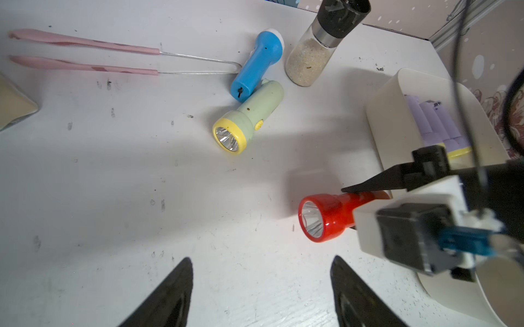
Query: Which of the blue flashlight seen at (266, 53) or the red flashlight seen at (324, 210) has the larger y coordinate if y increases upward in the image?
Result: the blue flashlight
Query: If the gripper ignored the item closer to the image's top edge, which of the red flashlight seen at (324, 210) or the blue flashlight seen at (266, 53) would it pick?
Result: the red flashlight
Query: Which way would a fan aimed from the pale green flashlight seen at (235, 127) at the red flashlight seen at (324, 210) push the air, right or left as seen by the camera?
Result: right
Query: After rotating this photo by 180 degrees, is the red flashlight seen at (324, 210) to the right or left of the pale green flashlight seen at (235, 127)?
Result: left
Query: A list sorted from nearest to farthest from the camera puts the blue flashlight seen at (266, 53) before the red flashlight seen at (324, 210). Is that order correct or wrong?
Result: wrong
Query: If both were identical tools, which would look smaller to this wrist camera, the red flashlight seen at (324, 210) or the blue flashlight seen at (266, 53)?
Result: the blue flashlight
